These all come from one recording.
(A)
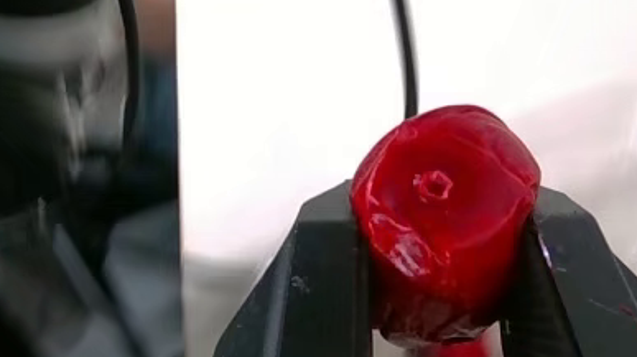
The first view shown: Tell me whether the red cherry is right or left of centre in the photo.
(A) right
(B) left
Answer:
(A) right
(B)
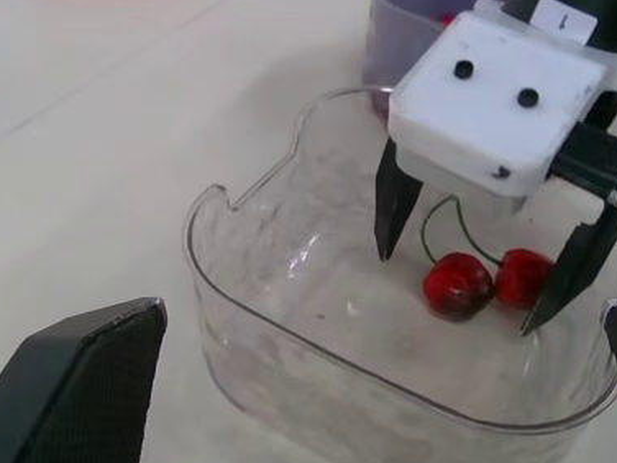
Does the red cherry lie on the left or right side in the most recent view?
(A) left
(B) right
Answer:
(B) right
